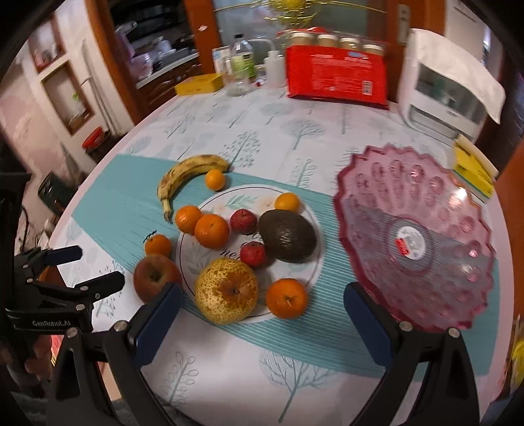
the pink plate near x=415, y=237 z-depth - 0.233m
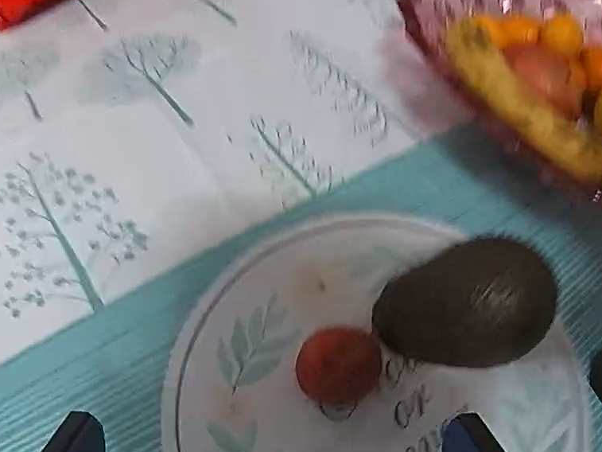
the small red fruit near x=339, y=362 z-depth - 0.188m
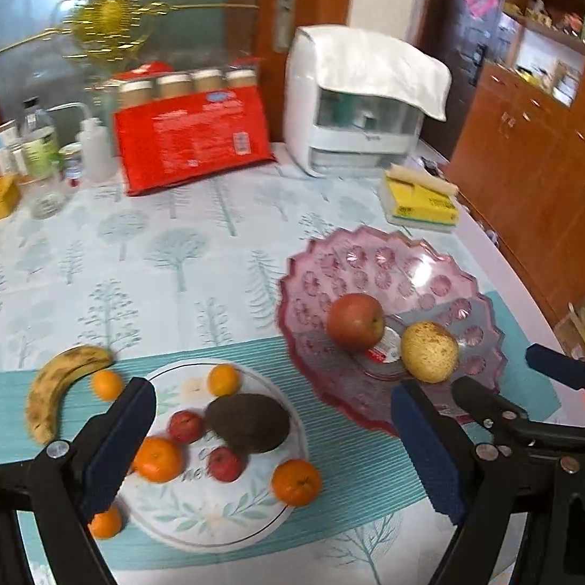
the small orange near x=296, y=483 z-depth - 0.246m
